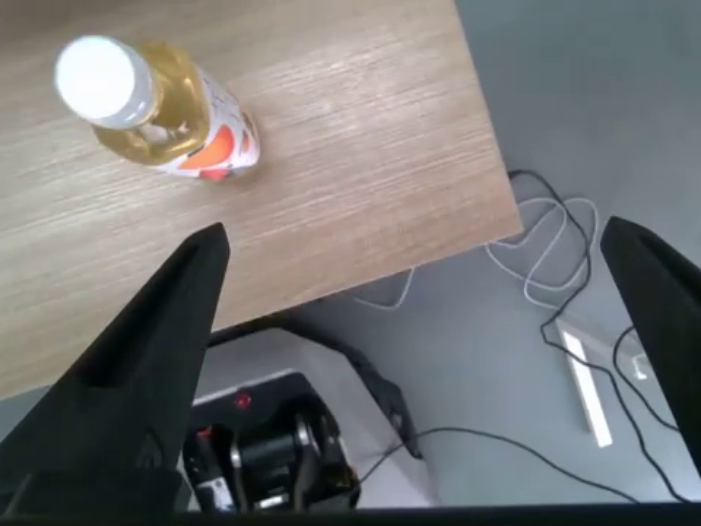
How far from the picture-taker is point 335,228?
0.41 metres

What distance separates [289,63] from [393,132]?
10.3 cm

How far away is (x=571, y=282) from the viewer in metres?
1.14

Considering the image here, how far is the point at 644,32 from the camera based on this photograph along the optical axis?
43.41 inches

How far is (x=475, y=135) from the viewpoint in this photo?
39.4 cm

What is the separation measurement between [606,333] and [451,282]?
39.3cm

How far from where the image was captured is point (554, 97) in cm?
112.3

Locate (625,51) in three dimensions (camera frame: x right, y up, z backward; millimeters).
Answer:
(661, 507, -1108)

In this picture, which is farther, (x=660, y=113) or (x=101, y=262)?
(x=660, y=113)

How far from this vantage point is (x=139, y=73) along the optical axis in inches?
8.86

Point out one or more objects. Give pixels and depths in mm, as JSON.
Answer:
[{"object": "orange-printed label", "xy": [218, 145], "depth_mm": 306}, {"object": "grey floor", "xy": [698, 132], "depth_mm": 1101}]

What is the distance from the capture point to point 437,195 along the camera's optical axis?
0.40 m

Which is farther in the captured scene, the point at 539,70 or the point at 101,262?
the point at 539,70

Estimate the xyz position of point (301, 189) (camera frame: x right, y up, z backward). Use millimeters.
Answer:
(-40, 62, -405)

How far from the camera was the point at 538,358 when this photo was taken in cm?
116.5

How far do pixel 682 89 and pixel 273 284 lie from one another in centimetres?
118.5

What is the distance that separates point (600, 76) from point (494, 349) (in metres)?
0.71
